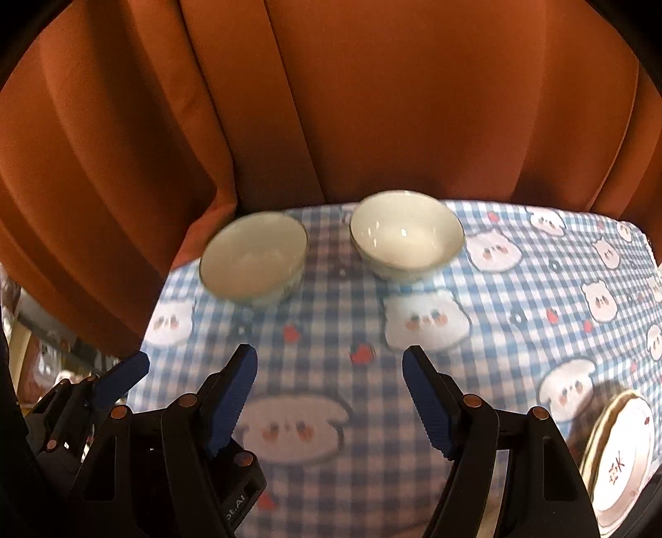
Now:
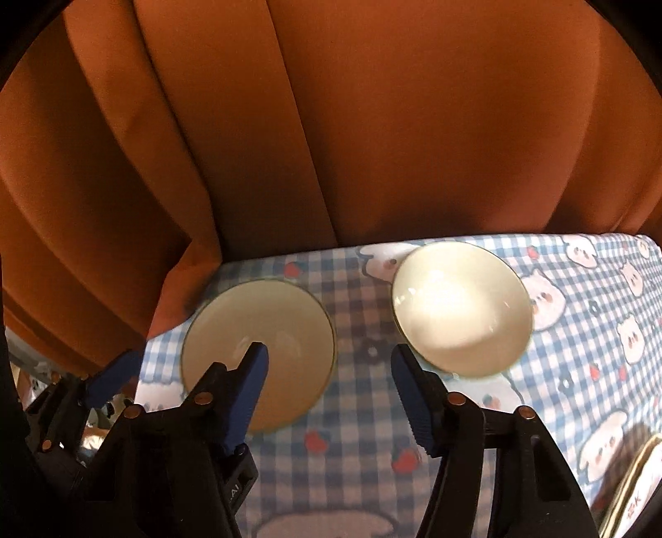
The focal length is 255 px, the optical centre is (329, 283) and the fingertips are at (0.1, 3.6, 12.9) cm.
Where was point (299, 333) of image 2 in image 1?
[283, 248]
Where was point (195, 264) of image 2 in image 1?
[215, 210]
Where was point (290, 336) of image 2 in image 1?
[276, 251]
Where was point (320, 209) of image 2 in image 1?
[310, 172]
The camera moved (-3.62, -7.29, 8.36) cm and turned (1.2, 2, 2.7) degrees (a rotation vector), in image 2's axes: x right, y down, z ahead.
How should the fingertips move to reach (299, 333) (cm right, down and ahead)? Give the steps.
In image 1: (283, 248)
Lens distortion: small
Corrected for the turn = (283, 248) rotated by (-1.2, -2, -2.7) degrees = (272, 256)
Parallax in y = 256 - 333 = -77 px
Pixels from centre = 256 - 283 = -27 px
Depth = (focal length * move down - pixels from centre * move ahead) / parallax = (255 * (-7.29) - (-27) * 8.36) / (-77) = (-1858.95 - (-225.72)) / (-77) = -1633.23 / (-77) = 21.2 cm
Right of the camera = (x - centre x) * depth / focal length = (299 - 329) * 21.2 / 255 = -2.5 cm
Down from the camera = (y - centre y) * depth / focal length = (333 - 283) * 21.2 / 255 = 4.2 cm
Offset = (right, down, depth) - fingertips = (-2.5, 4.2, 21.2) - (0.1, 3.6, 12.9) = (-2.6, 0.6, 8.3) cm
Between the fingers? no
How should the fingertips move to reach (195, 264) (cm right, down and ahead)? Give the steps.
In image 1: (215, 210)
Lens distortion: too large to triangulate
Depth ≈ 24.5 cm
Right of the camera ≈ -14.3 cm
Down from the camera ≈ -2.1 cm
Offset = (right, down, depth) - fingertips = (-14.3, -2.1, 24.5) - (0.1, 3.6, 12.9) = (-14.4, -5.7, 11.6) cm
Between the fingers? no
